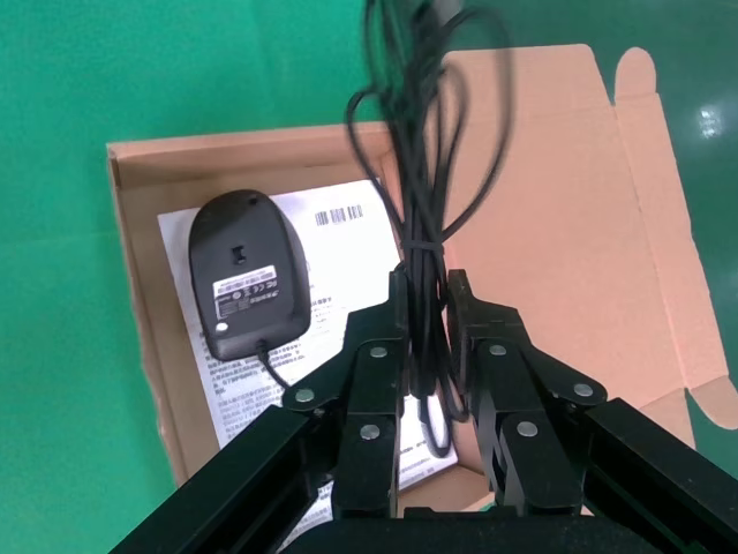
depth from camera for the spot at pixel (166, 99)
~0.309 m
Find the box. Give the pixel, then the depth in metres.
(136, 300), 0.266 m
Say whether the spot at pixel (223, 72) is located less than 0.1 m from the camera that shot this.
no
